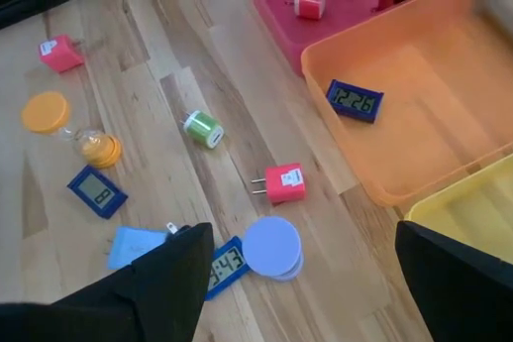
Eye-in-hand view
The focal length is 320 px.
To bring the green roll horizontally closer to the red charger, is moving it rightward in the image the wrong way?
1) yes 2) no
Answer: 2) no
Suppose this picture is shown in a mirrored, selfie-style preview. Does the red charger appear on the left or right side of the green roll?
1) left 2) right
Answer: 1) left
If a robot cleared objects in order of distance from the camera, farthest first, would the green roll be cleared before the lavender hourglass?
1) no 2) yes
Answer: 2) yes
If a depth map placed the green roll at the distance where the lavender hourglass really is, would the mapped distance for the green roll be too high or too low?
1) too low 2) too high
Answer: 1) too low
